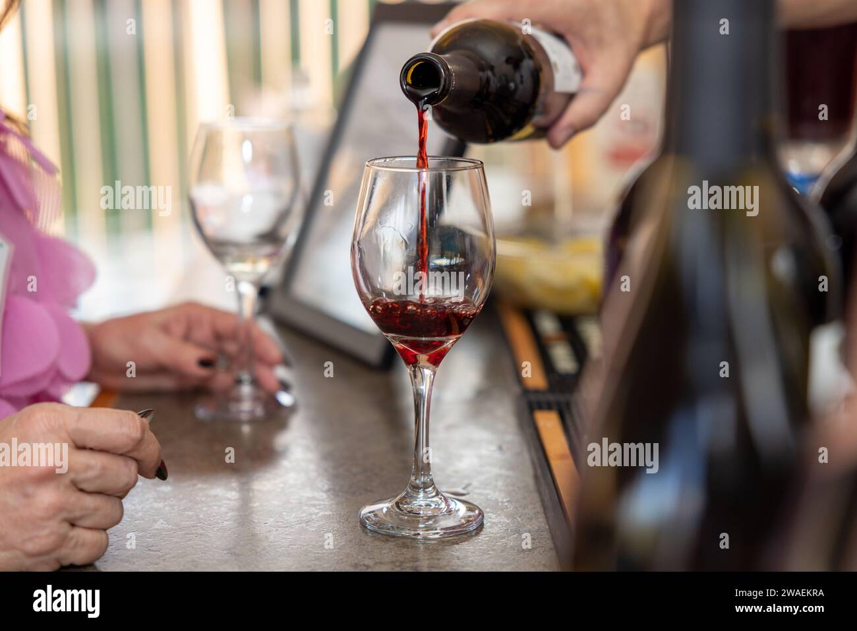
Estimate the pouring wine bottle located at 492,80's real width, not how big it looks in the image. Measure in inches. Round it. about 3 inches
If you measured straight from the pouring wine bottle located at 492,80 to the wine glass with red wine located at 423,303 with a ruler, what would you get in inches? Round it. about 7 inches
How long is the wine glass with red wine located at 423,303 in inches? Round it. about 7 inches
